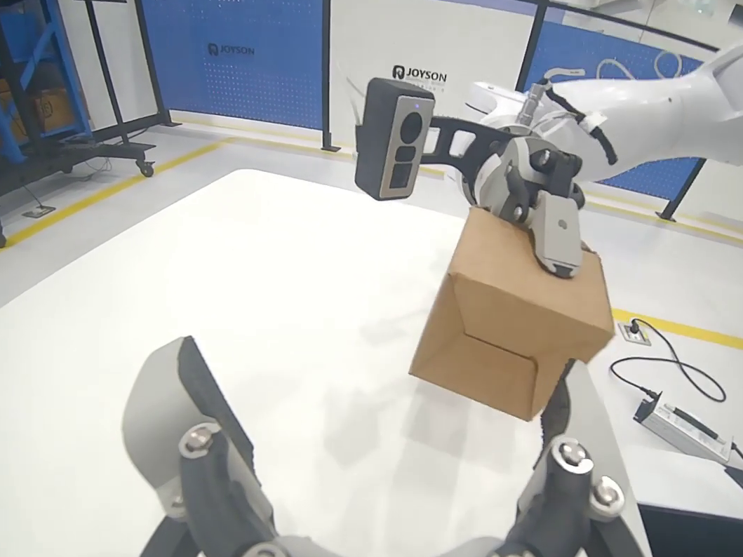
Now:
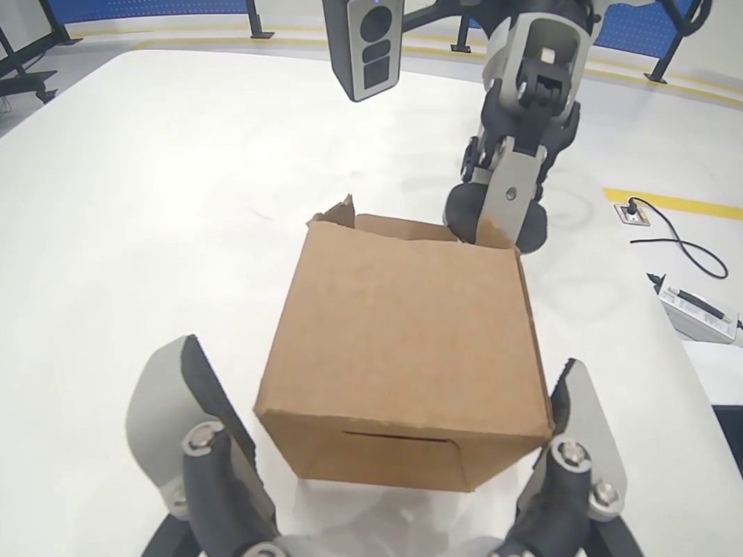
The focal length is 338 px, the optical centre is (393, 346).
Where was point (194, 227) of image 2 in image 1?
[284, 307]
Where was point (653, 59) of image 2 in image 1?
[663, 201]
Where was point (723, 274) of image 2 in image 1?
[721, 398]
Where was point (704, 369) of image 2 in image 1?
[683, 479]
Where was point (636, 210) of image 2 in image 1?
[638, 330]
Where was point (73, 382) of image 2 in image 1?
hidden
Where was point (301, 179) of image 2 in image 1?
[358, 285]
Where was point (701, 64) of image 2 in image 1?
[709, 207]
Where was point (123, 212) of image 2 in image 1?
[238, 290]
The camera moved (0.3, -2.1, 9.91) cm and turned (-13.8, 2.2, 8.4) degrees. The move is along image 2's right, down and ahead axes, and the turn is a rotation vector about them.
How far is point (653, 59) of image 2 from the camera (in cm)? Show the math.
Same point in image 1: (663, 201)
Lens distortion: too large to triangulate
Estimated depth ≈ 226.8 cm
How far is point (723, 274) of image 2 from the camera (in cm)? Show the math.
Same point in image 1: (721, 398)
Lens distortion: too large to triangulate
Estimated depth ≈ 116.3 cm
